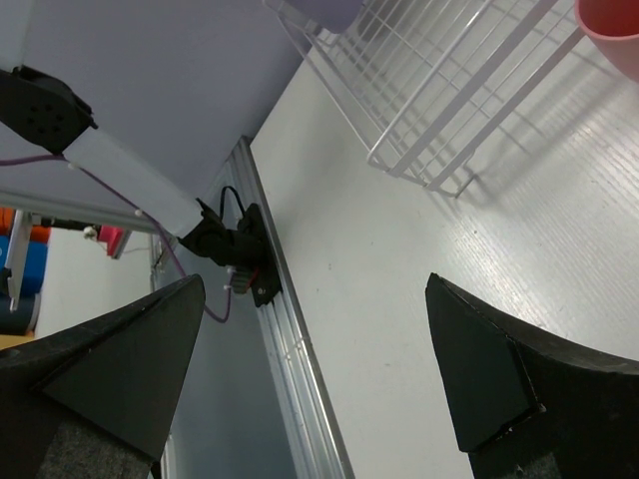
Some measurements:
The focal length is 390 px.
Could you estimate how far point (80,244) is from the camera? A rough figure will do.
From the lens, point (80,244) is about 159 cm away.
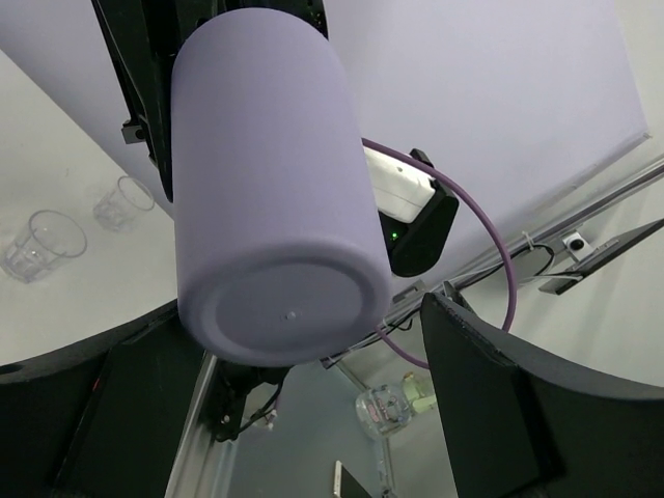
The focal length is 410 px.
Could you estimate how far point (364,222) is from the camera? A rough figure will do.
From the lens, point (364,222) is about 11 cm away.
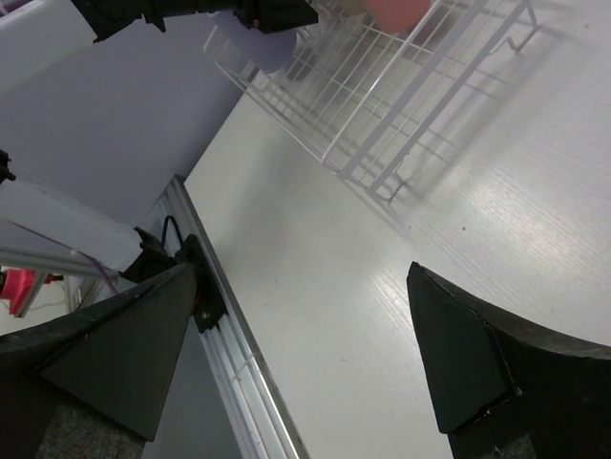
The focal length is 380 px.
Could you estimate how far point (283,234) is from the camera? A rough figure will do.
From the lens, point (283,234) is about 59 cm away.
